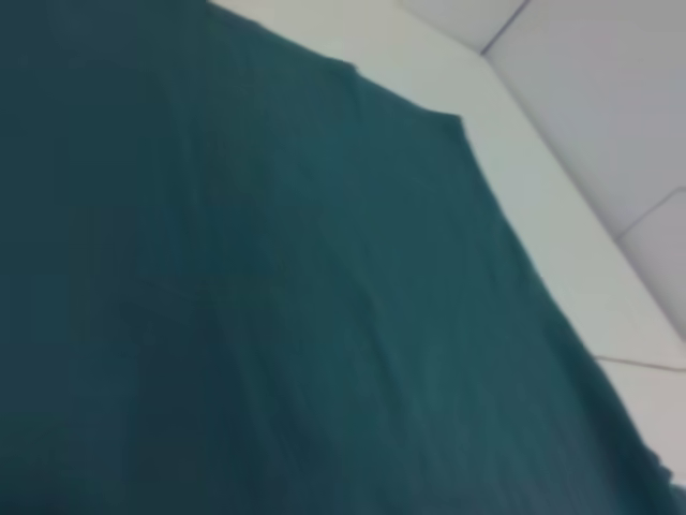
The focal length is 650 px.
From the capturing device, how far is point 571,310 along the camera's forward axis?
0.60 meters

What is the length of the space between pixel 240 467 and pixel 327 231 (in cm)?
19.0

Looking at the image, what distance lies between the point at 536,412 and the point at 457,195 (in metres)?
0.22

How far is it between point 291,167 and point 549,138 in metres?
0.57

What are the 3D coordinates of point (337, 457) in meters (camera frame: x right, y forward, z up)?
(0.001, 0.308, -0.092)

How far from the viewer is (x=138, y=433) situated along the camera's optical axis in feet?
0.83

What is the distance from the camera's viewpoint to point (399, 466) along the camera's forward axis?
0.33 meters

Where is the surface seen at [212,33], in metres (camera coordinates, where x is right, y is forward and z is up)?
(-0.094, 0.503, 0.175)

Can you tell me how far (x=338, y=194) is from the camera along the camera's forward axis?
18.29 inches

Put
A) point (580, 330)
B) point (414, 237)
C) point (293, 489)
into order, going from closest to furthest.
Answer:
point (293, 489)
point (414, 237)
point (580, 330)

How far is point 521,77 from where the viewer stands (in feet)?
3.10

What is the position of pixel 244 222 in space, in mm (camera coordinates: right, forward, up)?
(-53, 380, 23)

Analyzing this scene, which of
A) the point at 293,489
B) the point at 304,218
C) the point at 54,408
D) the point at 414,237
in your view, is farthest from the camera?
the point at 414,237

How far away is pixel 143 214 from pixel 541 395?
296 millimetres

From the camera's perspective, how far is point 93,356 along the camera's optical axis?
26.4 centimetres

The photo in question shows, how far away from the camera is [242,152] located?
42.4 cm

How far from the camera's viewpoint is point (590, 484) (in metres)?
0.42

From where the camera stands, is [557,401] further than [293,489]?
Yes

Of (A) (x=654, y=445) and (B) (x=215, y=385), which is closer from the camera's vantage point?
(B) (x=215, y=385)

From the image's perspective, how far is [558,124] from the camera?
2.943ft

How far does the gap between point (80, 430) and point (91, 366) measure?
0.03 meters

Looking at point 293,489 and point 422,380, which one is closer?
point 293,489

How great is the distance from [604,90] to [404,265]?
54.8cm
